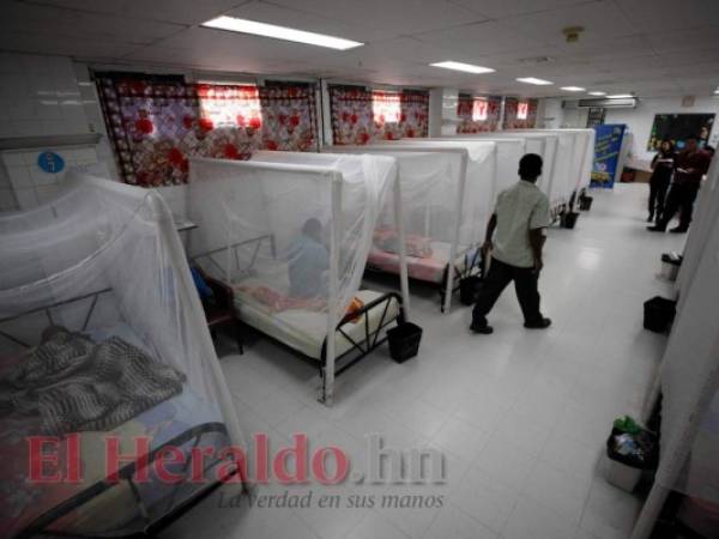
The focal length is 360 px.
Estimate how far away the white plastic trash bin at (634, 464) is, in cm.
197.2
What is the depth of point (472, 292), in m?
4.027
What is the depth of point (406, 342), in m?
3.125
